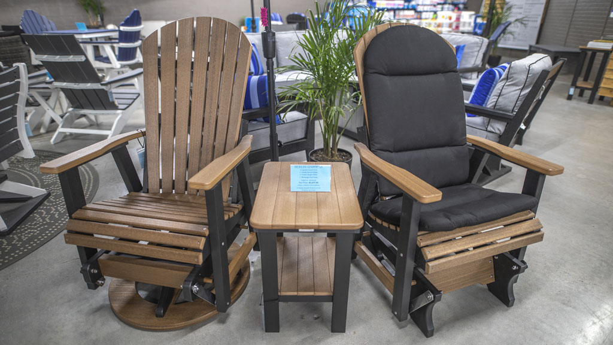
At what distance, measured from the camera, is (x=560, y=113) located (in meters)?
4.34

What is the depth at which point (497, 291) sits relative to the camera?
4.94 feet

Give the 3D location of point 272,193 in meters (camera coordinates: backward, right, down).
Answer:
(-1.29, -0.13, 0.08)

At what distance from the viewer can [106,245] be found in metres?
1.24

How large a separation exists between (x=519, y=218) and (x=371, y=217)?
0.59 meters

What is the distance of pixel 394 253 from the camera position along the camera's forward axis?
140 cm

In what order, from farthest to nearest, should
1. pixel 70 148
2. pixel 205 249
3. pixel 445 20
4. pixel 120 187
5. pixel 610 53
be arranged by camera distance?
pixel 445 20 → pixel 610 53 → pixel 70 148 → pixel 120 187 → pixel 205 249

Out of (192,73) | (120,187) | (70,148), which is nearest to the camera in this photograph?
(192,73)

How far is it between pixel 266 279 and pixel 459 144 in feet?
3.72

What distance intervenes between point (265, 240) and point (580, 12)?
8251mm

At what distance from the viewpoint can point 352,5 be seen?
204 centimetres

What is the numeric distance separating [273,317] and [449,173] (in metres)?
1.04

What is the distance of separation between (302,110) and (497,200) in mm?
1660

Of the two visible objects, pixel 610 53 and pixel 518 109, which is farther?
pixel 610 53

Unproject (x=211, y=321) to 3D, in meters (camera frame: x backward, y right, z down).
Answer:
(-1.40, -0.41, 0.63)

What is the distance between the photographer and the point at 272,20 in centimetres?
688

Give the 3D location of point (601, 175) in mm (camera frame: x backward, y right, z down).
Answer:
(-2721, 2438, 27)

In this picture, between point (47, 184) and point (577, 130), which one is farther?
point (577, 130)

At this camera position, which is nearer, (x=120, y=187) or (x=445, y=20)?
(x=120, y=187)

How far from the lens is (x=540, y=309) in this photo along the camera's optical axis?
1460 millimetres

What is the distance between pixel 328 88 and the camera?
2117mm

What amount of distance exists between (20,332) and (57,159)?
75cm

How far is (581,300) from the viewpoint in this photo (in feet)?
4.93
